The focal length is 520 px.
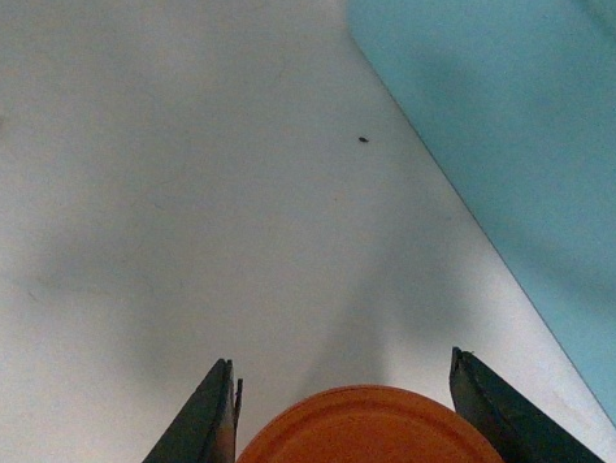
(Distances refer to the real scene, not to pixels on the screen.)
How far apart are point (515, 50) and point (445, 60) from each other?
0.03 meters

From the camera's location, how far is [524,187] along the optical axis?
0.15m

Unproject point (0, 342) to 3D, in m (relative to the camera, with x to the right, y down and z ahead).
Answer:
(-0.093, 0.033, 0.149)

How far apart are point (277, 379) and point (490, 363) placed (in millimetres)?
69

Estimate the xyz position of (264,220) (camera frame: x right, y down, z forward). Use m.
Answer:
(-0.015, -0.004, 0.179)

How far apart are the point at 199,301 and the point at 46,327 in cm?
4.7

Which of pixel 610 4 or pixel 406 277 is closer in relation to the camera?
pixel 610 4

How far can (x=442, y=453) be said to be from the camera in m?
0.07

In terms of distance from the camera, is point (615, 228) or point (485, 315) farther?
point (485, 315)

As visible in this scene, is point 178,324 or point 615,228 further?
point 178,324

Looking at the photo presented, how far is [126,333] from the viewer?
6.12 inches

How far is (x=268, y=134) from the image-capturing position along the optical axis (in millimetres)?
194

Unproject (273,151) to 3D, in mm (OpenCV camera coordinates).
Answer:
(-13, -29, 191)

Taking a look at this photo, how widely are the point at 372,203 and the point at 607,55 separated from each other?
3.55 inches

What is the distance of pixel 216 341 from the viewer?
15.9cm

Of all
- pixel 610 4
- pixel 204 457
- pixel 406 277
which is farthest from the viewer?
pixel 406 277

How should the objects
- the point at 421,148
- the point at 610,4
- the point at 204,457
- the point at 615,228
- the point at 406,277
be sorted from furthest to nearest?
the point at 421,148 → the point at 406,277 → the point at 615,228 → the point at 610,4 → the point at 204,457

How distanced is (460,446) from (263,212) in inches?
4.67

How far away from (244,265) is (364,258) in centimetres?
4.1

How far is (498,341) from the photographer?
0.17 m

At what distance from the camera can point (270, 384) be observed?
0.15m

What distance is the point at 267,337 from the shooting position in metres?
0.16

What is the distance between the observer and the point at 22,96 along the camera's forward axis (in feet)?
0.62
